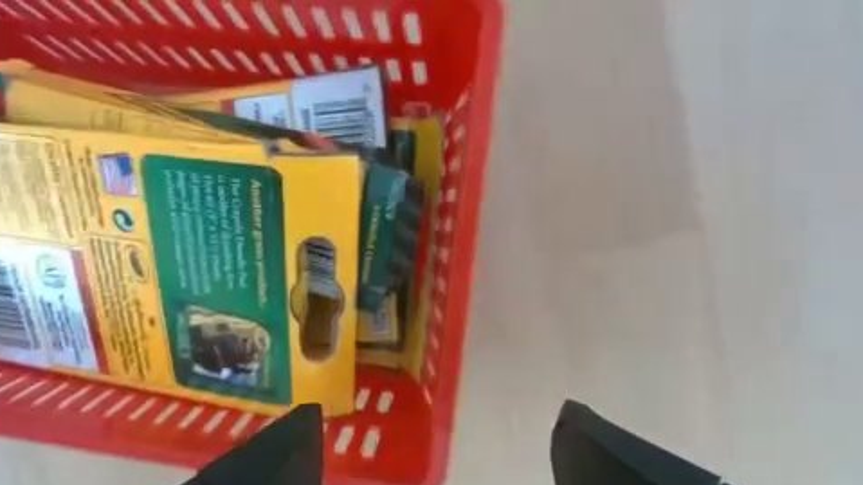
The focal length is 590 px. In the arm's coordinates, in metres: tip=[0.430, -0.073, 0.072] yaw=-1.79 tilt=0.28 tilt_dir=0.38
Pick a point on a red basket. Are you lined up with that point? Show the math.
Red basket: pixel (154, 27)
Where the gripper would land: (453, 361)
Error right in the image ≈ -0.086 m
Error up in the image ≈ 0.099 m
Image right, in the arm's axes = (cos(yaw), sin(yaw)) = (cos(-1.79), sin(-1.79)) = (-0.217, -0.976)
Image up, in the arm's axes = (-sin(yaw), cos(yaw)) = (0.976, -0.217)
Move = error right × image right + error up × image up = -0.086 × (-0.217, -0.976) + 0.099 × (0.976, -0.217) = (0.115, 0.062) m
New position = tip + move = (0.430, -0.073) + (0.115, 0.062) = (0.545, -0.011) m
Length of the move = √(0.115² + 0.062²) = 0.131 m
Lined up (within 0.02 m)? 0.131 ≥ 0.02, so no
